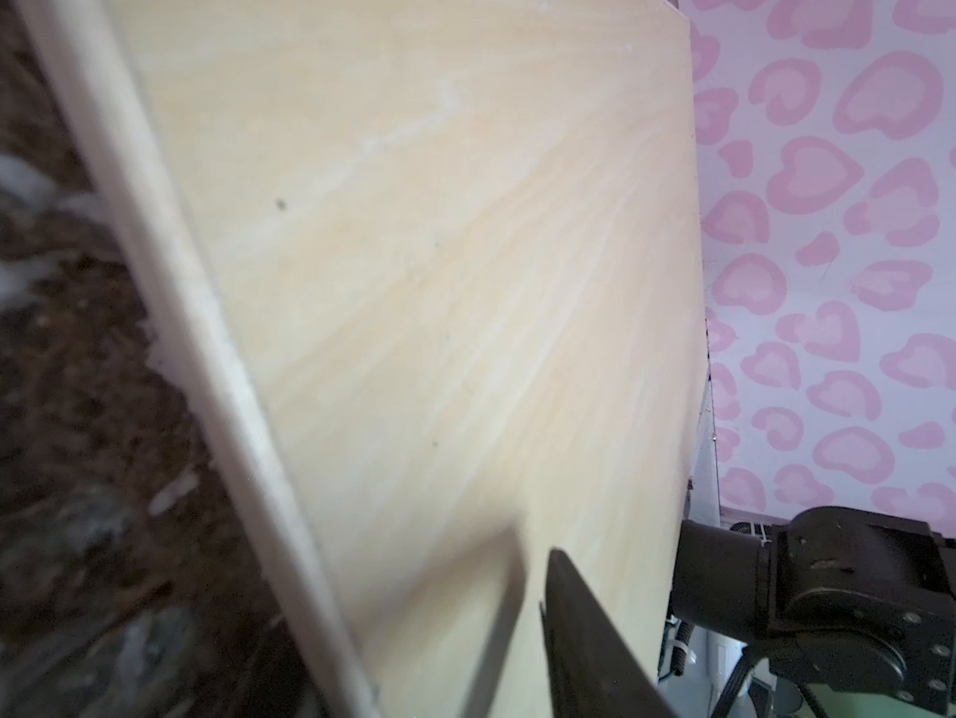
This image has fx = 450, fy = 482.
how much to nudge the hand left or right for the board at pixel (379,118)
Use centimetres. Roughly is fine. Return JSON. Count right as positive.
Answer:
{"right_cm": -1}
